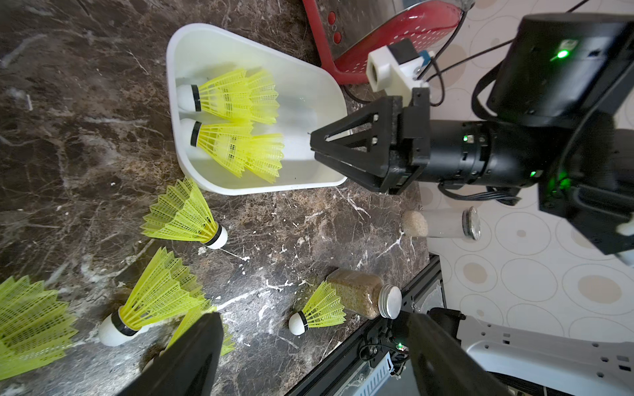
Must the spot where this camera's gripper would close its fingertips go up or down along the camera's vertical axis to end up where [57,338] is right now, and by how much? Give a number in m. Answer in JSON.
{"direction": "down", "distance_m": 0.054}

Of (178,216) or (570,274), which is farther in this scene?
(570,274)

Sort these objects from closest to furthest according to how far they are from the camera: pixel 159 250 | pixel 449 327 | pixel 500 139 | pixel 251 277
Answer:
pixel 500 139, pixel 159 250, pixel 251 277, pixel 449 327

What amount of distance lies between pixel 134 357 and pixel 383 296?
0.951ft

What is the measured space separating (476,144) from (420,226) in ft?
1.31

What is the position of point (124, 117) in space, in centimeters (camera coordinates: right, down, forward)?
(-19.0, -7.6, 22.3)

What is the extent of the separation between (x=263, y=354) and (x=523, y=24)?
0.41 metres

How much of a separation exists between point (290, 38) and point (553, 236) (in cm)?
70.8

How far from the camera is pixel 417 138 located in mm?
175

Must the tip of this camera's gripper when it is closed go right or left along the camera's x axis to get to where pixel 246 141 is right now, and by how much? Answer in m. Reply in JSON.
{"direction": "left", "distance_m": 0.079}

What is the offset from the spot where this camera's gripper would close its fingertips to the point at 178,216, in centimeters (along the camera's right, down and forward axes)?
(-12.1, -3.4, 10.3)

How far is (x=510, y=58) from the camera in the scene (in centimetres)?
16.3

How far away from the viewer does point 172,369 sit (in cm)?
6.4

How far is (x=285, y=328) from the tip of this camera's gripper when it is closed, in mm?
266

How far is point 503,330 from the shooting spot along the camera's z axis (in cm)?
37.8

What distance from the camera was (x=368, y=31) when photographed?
1.089 feet

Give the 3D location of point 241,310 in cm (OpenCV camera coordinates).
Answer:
(-9.2, 13.5, 28.4)

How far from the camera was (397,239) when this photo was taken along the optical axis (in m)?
0.56

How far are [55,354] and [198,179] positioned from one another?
15.4 centimetres

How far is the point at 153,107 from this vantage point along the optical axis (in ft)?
0.79

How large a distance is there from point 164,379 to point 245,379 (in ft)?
0.92

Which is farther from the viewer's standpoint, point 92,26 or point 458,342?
point 458,342

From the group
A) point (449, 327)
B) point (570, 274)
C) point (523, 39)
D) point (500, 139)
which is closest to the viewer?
point (523, 39)

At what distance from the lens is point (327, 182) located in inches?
12.22

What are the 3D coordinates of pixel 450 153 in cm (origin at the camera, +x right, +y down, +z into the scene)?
(12.0, -3.6, 19.3)

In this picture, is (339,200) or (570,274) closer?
(339,200)

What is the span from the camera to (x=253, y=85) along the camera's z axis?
0.27 m
